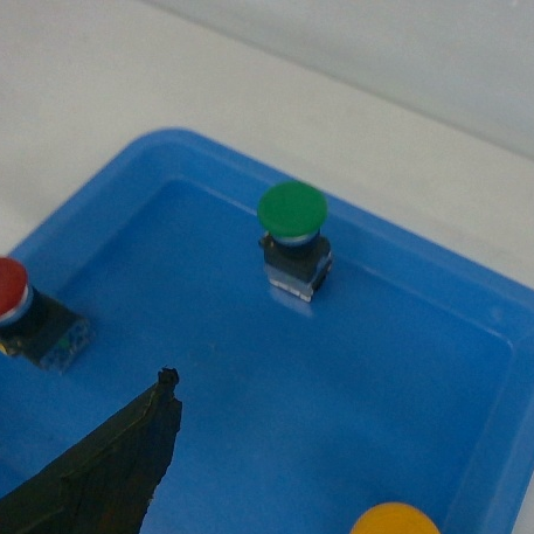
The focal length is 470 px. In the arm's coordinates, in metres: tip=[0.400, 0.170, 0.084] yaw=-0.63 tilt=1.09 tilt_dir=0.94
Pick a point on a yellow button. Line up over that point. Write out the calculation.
Yellow button: at (394, 531)
Going straight down, the gripper lands at: (347, 511)
Gap right in the picture ≈ 0.016 m
Gap up in the picture ≈ -0.015 m
Picture right, in the arm's axes = (cos(yaw), sin(yaw)) = (cos(-0.63), sin(-0.63)) = (0.808, -0.589)
Picture up, in the arm's axes = (-sin(yaw), cos(yaw)) = (0.589, 0.808)
Move = gap right × picture right + gap up × picture up = 0.016 × (0.808, -0.589) + (-0.015) × (0.589, 0.808) = (0.004, -0.022) m
Target = tip + move = (0.400, 0.170) + (0.004, -0.022) = (0.404, 0.148) m
Length of the move = √(0.004² + (-0.022)²) = 0.022 m
Lined up to begin with (within 0.02 m)? 0.022 ≥ 0.02, so no
